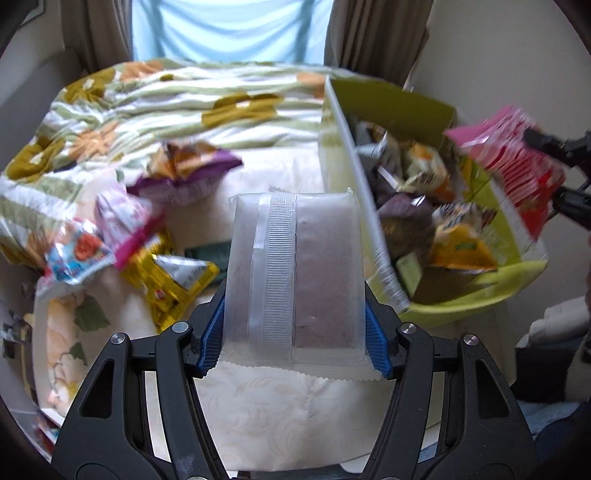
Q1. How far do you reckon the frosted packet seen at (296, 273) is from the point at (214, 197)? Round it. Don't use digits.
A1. ten inches

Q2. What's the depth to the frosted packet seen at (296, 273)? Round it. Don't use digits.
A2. four inches

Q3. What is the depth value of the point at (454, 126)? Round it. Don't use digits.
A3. thirteen inches

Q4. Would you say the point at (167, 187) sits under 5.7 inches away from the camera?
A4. no

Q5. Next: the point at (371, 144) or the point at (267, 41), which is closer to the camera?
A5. the point at (371, 144)

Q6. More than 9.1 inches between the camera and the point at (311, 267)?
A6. no

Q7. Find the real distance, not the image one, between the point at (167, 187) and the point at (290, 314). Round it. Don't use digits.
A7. nine inches

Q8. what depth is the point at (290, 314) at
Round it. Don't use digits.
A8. three inches

